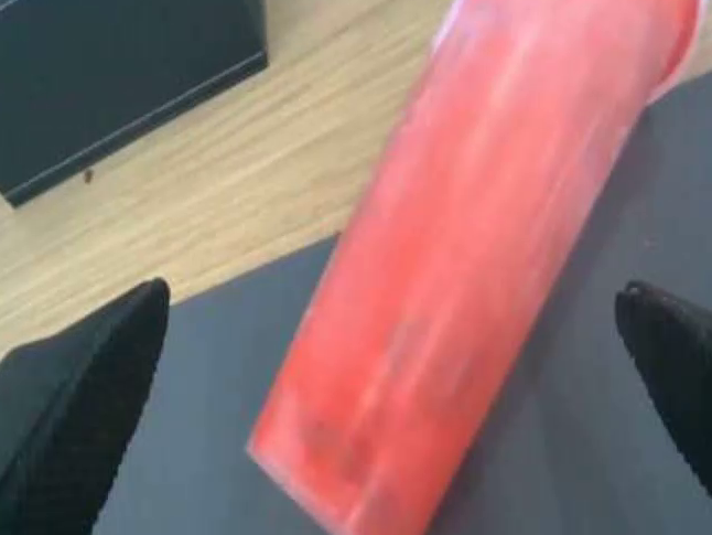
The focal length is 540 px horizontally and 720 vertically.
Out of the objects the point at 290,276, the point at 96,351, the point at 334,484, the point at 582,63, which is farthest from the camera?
the point at 290,276

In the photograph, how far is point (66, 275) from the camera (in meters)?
0.32

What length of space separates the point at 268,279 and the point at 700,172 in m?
0.19

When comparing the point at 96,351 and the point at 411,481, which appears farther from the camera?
the point at 411,481

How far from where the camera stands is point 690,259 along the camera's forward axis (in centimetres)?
19.9

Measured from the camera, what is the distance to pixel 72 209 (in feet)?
1.16

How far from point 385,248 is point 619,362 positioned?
0.09 m

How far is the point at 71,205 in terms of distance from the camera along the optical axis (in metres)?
0.35

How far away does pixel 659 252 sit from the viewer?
0.20m

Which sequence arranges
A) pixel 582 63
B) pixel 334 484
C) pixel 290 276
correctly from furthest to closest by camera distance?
pixel 290 276 > pixel 582 63 > pixel 334 484

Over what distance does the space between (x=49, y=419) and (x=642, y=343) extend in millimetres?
114

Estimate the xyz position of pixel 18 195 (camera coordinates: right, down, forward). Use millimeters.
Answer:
(-235, -37, 368)

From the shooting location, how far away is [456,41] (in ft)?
0.60

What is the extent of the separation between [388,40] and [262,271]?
0.14 meters

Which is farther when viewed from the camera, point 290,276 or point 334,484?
point 290,276

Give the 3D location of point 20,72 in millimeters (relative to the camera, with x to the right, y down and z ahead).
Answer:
(-203, -88, 322)

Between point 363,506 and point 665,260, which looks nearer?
point 363,506

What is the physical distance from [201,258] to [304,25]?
14.9 centimetres

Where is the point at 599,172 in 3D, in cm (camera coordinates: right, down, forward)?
(8.2, -2.4, 18.2)

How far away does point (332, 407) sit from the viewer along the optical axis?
150 mm

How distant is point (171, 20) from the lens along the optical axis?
0.33 m

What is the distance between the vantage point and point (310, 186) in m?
0.29
